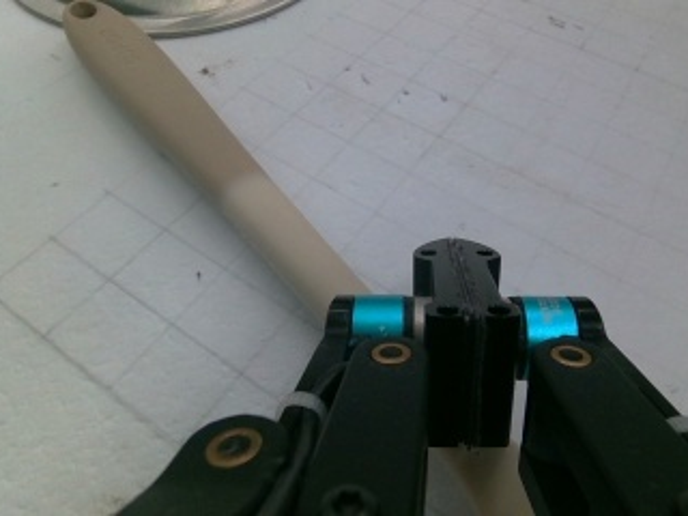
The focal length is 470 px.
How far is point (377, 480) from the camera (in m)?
0.047
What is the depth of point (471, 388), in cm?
7.5
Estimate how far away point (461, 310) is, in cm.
7.4
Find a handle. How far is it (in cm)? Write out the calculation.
Location: (125, 61)
Edge pixels: (190, 173), (231, 136)
Size in pixels = √((231 − 190)² + (173 − 136)²) = 55 px
Actual size ≈ 1.7 cm
Depth = focal length × actual size ÷ size in pixels = 470 × 1.7 ÷ 55 = 14.5 cm
